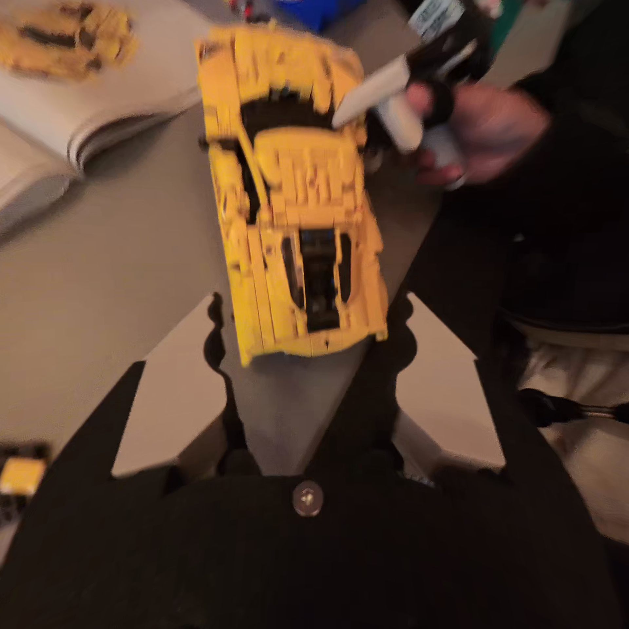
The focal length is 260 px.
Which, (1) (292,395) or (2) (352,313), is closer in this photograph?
(2) (352,313)

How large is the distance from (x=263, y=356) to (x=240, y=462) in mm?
159

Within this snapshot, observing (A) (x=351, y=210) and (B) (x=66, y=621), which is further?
(A) (x=351, y=210)

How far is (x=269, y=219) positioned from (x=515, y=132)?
9.20 inches

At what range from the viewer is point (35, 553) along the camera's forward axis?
4.6 cm

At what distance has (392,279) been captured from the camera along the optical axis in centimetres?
27.6

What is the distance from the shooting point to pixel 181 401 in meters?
0.072

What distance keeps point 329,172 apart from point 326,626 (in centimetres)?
20.1

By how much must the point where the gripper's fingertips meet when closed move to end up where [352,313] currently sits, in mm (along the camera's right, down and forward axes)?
(27, 14, 31)

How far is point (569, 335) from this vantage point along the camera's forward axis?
0.830 feet

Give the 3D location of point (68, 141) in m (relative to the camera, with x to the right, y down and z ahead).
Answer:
(-0.188, -0.132, 0.201)

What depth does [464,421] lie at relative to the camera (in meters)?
0.068

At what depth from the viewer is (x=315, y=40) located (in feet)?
0.672

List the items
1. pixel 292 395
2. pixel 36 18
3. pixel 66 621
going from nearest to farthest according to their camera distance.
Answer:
pixel 66 621 → pixel 292 395 → pixel 36 18

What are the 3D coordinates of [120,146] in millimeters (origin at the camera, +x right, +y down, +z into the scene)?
(-176, -152, 239)

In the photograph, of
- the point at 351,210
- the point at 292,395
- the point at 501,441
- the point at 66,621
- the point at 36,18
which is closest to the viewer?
the point at 66,621

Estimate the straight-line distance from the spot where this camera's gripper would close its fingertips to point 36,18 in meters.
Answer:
0.366

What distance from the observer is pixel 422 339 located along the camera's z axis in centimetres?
9.6

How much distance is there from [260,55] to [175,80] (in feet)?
0.500

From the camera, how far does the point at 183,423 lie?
67 millimetres

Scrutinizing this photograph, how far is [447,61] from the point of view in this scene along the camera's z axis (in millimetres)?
202

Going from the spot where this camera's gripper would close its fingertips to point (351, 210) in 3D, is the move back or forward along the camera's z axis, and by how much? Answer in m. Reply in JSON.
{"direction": "forward", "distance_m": 0.029}

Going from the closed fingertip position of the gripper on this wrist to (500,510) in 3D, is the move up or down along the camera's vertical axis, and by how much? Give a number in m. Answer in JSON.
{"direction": "down", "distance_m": 0.053}

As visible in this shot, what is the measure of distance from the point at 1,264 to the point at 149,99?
0.195 metres

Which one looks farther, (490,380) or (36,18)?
(36,18)

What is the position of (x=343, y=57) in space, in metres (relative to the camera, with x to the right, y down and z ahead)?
(0.023, -0.203, 0.208)

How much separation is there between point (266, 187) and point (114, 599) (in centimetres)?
17.9
